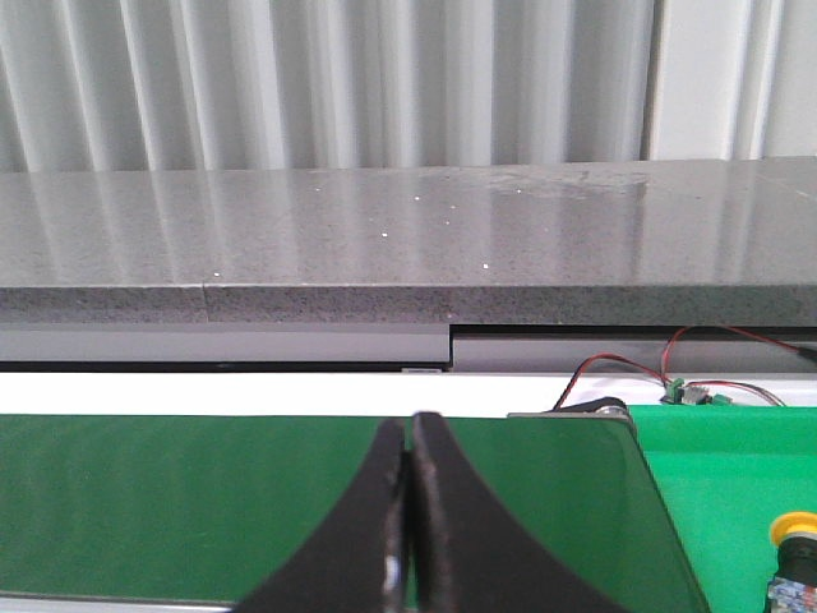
Q1. If the wrist camera were rolled a full turn about its viewing axis before the shot, which side of the green conveyor belt at (193, 511) would the button at (793, 543) appear on, right or left?
A1. Right

Q2. If air were blown at the green conveyor belt at (193, 511) from the photo's middle outward, which way would the green conveyor belt at (193, 511) be pushed, right or left?
A2. Left

Q3. For a grab at the centre of this view, which way would the grab be too far relative to the button at (793, 543), right or left?
A3. Left

